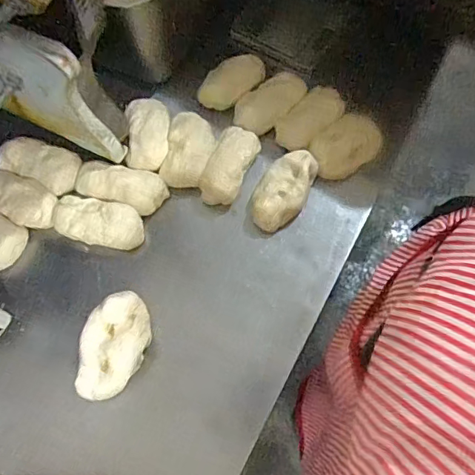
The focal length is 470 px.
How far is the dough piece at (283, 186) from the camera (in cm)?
52.3
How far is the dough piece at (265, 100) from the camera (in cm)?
56.0
